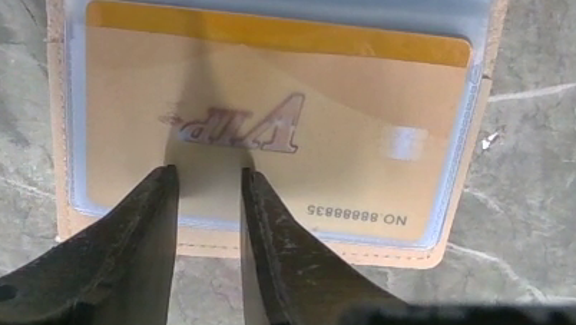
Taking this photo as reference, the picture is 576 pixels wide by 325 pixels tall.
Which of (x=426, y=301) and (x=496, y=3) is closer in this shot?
(x=496, y=3)

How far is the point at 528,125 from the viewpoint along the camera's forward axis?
164 mm

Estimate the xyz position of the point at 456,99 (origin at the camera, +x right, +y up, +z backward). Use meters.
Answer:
(0.039, 0.015, -0.148)

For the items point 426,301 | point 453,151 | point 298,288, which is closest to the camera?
point 298,288

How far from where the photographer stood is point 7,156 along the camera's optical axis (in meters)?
0.155

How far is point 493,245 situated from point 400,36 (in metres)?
0.073

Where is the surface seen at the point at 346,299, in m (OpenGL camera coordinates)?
(0.007, -0.016, -0.077)

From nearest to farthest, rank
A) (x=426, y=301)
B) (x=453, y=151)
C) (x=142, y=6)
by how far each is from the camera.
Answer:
(x=142, y=6) → (x=453, y=151) → (x=426, y=301)

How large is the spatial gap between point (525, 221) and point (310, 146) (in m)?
0.069

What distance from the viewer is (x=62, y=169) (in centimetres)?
15.4

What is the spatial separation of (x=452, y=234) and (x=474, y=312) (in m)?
0.148

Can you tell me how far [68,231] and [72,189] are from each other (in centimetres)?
1.6

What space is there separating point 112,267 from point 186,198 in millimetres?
71

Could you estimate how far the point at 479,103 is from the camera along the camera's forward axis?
0.521ft

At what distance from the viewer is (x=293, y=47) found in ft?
0.457

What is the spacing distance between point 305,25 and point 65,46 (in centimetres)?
5.5

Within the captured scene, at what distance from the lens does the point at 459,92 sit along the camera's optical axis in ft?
0.482

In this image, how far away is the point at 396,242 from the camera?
0.165 metres

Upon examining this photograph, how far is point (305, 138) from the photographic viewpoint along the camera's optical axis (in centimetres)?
14.9

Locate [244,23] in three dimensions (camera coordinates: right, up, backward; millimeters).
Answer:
(-10, 31, -137)

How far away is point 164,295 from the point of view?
12.9 cm

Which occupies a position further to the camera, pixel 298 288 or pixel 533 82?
pixel 533 82

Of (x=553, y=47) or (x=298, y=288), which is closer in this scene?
(x=298, y=288)
